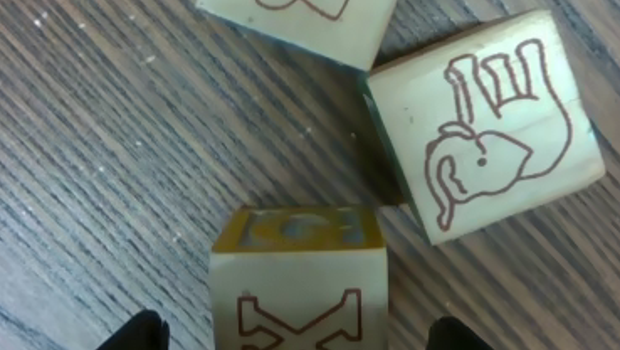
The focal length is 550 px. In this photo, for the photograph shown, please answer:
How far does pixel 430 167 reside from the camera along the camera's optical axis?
0.284 ft

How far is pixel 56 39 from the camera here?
114 mm

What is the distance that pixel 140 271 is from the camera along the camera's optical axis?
124mm

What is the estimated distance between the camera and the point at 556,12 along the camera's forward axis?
110mm

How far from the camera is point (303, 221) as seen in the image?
0.11 m

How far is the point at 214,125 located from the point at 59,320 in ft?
0.19

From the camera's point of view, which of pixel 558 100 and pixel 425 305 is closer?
pixel 558 100

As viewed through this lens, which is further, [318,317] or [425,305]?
[425,305]

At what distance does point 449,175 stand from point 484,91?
1.4 centimetres

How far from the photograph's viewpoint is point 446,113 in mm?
85

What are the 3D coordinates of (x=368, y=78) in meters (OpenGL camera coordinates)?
(0.009, 0.015, -0.085)

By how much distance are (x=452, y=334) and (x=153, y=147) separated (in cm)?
7.1

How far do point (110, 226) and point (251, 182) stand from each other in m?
0.03

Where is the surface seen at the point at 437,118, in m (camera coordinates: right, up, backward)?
(0.020, 0.009, -0.085)

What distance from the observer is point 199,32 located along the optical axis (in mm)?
113

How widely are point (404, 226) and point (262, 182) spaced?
0.106ft

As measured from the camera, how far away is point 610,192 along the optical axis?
0.12 meters

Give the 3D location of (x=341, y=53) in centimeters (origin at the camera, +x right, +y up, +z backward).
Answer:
(0.5, 1.9, -8.4)

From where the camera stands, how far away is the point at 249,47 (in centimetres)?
11.3

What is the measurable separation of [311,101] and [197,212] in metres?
0.04

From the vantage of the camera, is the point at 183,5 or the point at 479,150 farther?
the point at 183,5
